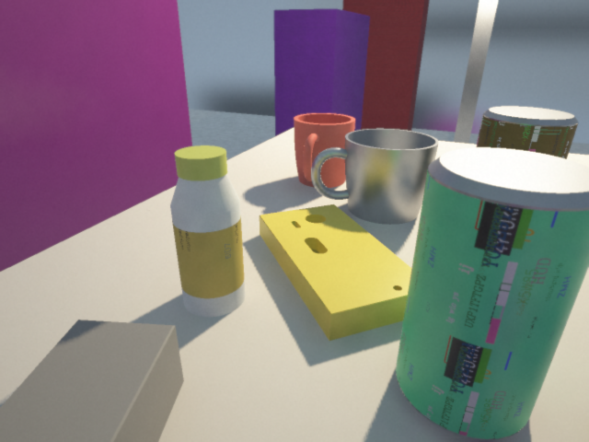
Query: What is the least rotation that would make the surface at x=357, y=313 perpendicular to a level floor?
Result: ~1 deg
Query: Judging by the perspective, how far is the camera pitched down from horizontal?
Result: ~25 deg
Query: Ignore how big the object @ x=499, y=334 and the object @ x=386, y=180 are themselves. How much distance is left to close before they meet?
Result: ~16 cm
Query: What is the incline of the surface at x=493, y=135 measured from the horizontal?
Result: ~90 deg
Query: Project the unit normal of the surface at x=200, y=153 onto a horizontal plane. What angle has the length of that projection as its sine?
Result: ~0 deg
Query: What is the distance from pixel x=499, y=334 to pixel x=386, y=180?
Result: ~23 cm
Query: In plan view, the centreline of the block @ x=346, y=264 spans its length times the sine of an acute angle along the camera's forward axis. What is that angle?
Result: ~69 deg
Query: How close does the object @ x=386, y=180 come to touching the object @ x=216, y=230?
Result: ~14 cm
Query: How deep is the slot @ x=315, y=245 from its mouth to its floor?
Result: ~1 cm
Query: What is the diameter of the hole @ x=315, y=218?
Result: ~2 cm
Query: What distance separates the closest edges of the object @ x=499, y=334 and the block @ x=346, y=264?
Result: ~2 cm
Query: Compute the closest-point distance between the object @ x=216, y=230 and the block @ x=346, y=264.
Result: ~4 cm
